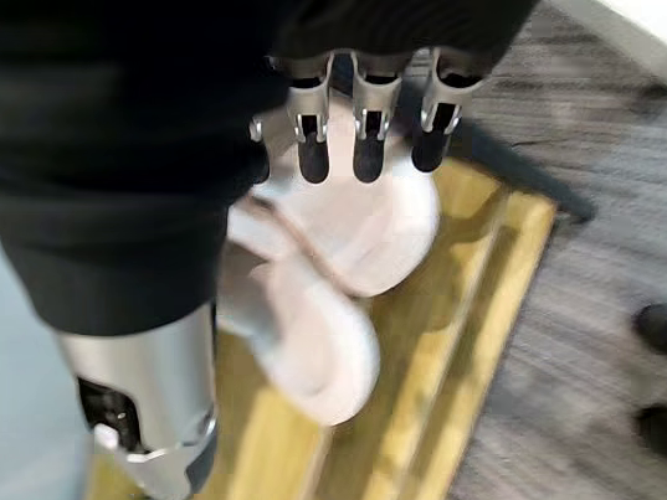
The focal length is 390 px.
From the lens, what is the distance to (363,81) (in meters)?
0.14

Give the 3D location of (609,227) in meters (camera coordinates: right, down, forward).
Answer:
(0.366, -0.030, 0.560)

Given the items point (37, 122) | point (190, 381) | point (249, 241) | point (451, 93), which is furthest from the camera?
point (249, 241)

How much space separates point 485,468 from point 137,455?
0.71 meters

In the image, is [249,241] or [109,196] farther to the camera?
[249,241]

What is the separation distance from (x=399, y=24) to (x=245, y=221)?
0.22m

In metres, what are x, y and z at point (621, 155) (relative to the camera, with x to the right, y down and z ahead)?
(0.379, -0.125, 0.557)

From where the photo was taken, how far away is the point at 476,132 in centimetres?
25.6

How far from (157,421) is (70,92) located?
4.7 cm

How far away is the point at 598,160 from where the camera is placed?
0.57 metres

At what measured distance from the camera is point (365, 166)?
17.4 cm

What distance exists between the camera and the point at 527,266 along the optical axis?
1.779 ft

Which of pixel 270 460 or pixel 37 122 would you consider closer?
pixel 37 122

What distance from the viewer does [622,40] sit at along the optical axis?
0.49 metres

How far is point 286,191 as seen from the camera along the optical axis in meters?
0.27

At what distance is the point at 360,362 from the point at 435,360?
0.690 ft

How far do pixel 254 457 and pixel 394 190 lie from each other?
26.1 centimetres

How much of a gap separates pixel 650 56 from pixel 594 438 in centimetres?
47.9

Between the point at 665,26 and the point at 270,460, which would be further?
the point at 665,26

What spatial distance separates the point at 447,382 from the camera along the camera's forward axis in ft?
1.93

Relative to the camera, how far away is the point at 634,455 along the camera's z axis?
52.7 cm

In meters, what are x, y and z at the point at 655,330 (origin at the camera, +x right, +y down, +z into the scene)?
(0.390, 0.099, 0.512)

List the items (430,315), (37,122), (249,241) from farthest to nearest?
1. (430,315)
2. (249,241)
3. (37,122)
